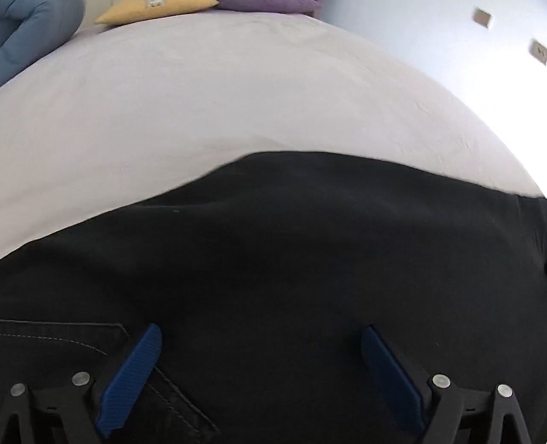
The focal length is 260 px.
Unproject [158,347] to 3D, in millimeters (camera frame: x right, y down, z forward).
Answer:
(-50, 54, 95)

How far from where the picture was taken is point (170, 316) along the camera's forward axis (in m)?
0.107

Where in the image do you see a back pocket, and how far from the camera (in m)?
(175, 416), 0.082 m

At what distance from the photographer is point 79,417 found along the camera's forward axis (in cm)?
3.8

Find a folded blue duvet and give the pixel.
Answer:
[4, 33]

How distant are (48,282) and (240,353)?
0.110 m

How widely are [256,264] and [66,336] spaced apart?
103 mm

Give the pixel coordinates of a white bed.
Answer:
(216, 106)

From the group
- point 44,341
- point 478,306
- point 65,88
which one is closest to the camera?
point 44,341

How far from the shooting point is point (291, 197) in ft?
0.474

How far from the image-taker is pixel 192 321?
107mm

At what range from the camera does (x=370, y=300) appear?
12.4 centimetres

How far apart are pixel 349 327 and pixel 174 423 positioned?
0.305ft

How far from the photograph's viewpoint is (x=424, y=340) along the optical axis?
0.116 metres

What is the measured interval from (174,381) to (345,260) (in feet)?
0.336

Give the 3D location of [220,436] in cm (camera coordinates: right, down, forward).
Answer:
(-2.1, 8.9, 8.0)

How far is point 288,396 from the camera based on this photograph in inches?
3.72

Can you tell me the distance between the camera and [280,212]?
0.137m

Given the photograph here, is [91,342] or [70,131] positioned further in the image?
[70,131]

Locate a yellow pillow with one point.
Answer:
[161, 4]
